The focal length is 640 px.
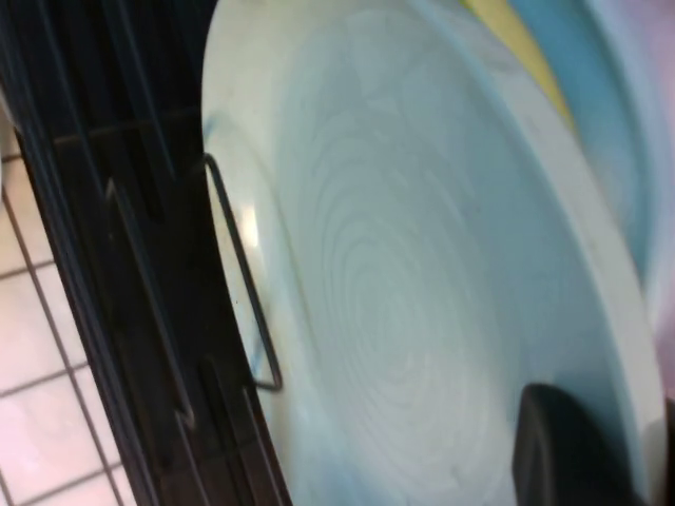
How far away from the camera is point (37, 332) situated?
0.323m

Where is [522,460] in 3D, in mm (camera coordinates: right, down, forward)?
(33, 34, 110)

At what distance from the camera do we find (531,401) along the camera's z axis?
0.355 feet

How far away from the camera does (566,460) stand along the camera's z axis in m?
0.087

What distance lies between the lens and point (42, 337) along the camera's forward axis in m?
0.324

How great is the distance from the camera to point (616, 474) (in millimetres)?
84

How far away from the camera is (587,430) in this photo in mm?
96

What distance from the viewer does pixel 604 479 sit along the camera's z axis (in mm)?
83

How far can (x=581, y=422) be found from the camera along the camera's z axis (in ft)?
0.324

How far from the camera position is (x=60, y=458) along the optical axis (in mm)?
327

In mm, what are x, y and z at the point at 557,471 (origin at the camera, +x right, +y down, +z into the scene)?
(30, 28, 84)
